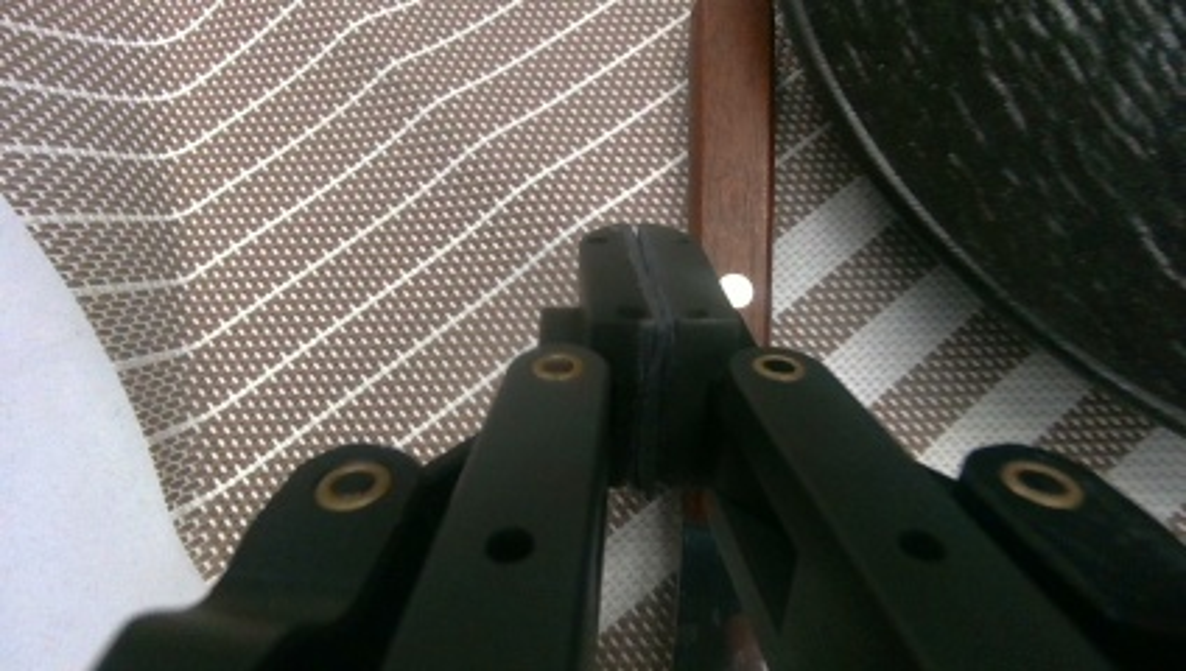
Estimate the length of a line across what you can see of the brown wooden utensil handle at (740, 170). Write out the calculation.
Physical span ~ 1.5 cm
Edge pixels: (692, 170), (773, 170)
Apparent span = 773 - 692 = 81 px
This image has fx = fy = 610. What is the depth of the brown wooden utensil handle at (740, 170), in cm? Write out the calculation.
Depth = focal length * physical span / apparent span = 610 * 1.5 / 81 = 11.3 cm
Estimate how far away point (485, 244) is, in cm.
11.4
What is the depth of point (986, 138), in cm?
10.2
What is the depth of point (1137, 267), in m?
0.096
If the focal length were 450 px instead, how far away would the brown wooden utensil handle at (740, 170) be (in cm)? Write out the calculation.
Depth = focal length * physical span / apparent span = 450 * 1.5 / 81 = 8.3 cm
